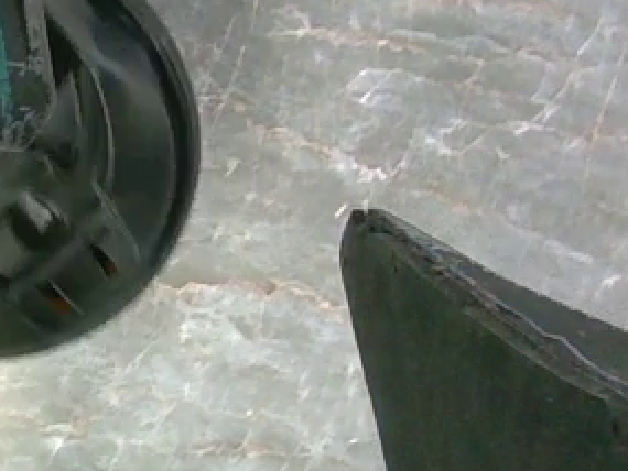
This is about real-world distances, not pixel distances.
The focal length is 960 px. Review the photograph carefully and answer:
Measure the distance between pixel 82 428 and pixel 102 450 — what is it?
11 millimetres

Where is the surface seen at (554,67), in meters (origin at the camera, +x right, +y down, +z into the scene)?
(0.075, -0.055, 0.330)

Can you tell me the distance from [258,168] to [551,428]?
226 millimetres

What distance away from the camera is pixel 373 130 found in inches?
12.60

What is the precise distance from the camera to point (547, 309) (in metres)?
0.11

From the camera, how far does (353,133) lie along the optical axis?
0.32 meters

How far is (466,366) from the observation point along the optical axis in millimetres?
112

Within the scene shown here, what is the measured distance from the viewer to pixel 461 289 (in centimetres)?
11.5

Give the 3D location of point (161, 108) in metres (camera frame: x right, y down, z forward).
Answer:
(-0.029, -0.024, 0.182)

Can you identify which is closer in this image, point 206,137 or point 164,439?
point 206,137

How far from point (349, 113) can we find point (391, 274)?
0.614 feet

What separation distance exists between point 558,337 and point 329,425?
0.25m

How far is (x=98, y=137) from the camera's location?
18.1cm

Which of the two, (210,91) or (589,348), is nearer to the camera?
(589,348)

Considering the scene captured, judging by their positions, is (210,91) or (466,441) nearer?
(466,441)

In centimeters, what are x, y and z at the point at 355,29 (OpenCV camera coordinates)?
(1.2, -6.6, 30.9)

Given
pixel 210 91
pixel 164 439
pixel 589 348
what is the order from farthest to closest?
1. pixel 164 439
2. pixel 210 91
3. pixel 589 348

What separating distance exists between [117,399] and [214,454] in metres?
0.04

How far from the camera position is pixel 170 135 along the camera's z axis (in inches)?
7.24

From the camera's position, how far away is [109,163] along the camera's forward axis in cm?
18.3

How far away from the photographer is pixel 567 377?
0.302ft

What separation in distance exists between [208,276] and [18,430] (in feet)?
0.27

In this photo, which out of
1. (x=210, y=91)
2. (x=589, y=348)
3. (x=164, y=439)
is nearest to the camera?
(x=589, y=348)
